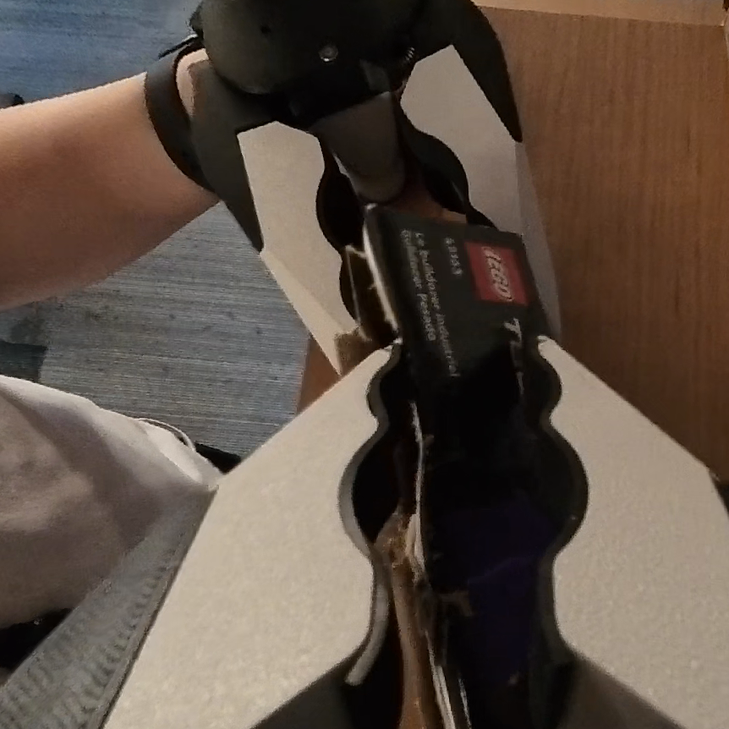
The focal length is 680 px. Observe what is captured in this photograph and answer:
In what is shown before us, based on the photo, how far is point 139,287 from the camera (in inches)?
68.45

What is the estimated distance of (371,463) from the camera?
0.10 m

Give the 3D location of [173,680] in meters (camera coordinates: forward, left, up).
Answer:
(0.071, 0.018, -0.032)

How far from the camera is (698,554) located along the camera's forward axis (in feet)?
0.25

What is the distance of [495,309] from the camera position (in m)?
0.15

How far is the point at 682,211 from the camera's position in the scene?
31.6 centimetres

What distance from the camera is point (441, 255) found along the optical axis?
0.515 ft

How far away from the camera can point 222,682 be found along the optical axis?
0.07 meters

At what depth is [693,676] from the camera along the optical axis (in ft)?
0.20

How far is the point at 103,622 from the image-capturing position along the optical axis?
0.08 meters
